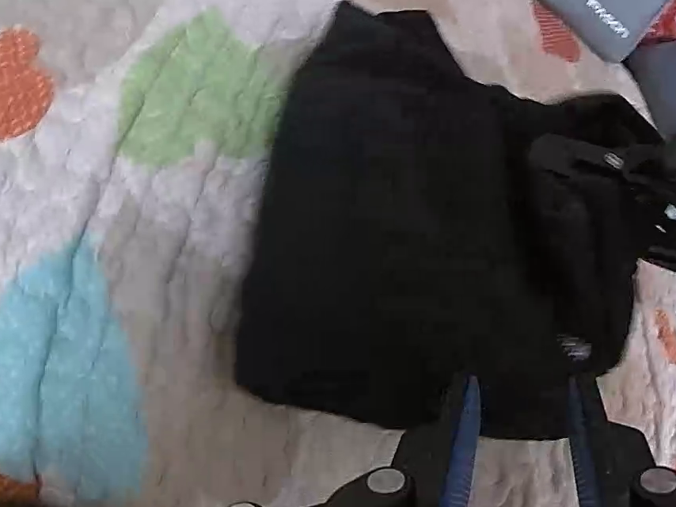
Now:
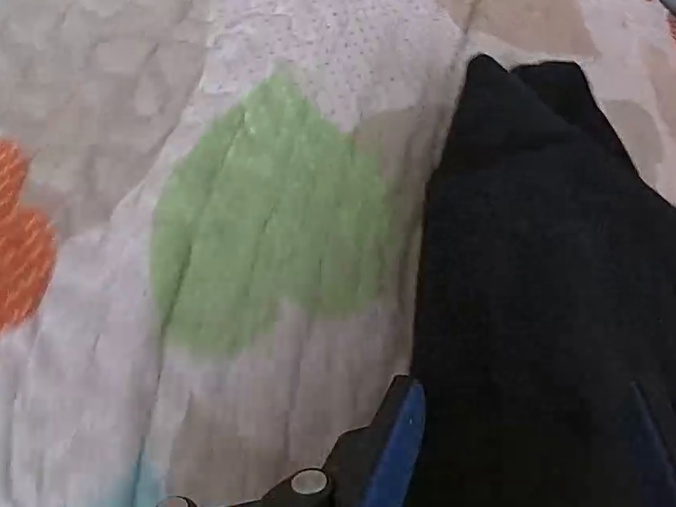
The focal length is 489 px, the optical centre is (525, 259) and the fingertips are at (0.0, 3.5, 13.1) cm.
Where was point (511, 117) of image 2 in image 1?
[365, 38]
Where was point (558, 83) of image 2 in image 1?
[408, 22]
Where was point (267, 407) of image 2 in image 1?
[179, 205]
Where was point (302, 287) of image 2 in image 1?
[213, 135]
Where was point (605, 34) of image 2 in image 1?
[466, 7]
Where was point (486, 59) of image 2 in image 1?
[351, 4]
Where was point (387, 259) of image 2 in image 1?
[272, 125]
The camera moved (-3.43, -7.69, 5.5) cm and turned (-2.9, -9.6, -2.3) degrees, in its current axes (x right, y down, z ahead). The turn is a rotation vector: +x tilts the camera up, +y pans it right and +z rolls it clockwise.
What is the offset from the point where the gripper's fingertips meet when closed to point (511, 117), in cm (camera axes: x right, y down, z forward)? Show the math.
Match in image 1: (365, 38)
Lens distortion: too large to triangulate
Depth ≈ 17.6 cm
Right of the camera ≈ -0.5 cm
Down from the camera ≈ -5.3 cm
Offset = (right, down, depth) − fingertips = (-0.5, -5.3, 17.6) − (0.0, 3.5, 13.1) = (-0.5, -8.8, 4.5) cm
Would the fingertips close on that exact spot? no
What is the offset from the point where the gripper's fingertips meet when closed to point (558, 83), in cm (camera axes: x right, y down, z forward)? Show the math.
Match in image 1: (408, 22)
Lens distortion: too large to triangulate
Depth ≈ 21.0 cm
Right of the camera ≈ 1.5 cm
Down from the camera ≈ -7.9 cm
Offset = (right, down, depth) − fingertips = (1.5, -7.9, 21.0) − (0.0, 3.5, 13.1) = (1.5, -11.4, 7.9) cm
Would the fingertips close on that exact spot? no
